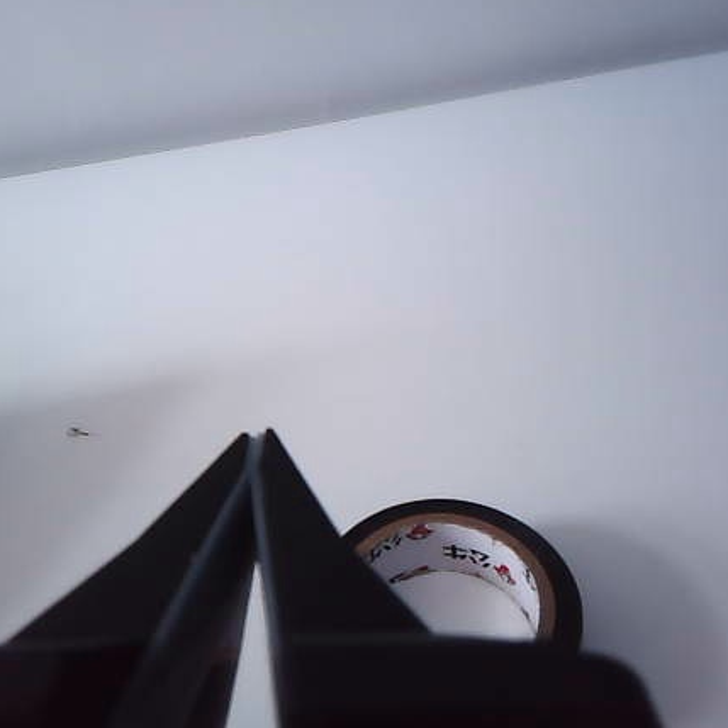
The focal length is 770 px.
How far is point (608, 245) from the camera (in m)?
0.333
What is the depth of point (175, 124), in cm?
53.5
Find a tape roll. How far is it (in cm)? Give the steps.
Location: (411, 540)
Endpoints: (367, 517), (579, 599)
Apparent span = sqrt((579 - 367)^2 + (599 - 517)^2) = 227 px
Actual span ≈ 5.5 cm
Depth = focal length * actual span / apparent span = 770 * 5.5 / 227 = 18.7 cm
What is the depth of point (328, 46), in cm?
51.2
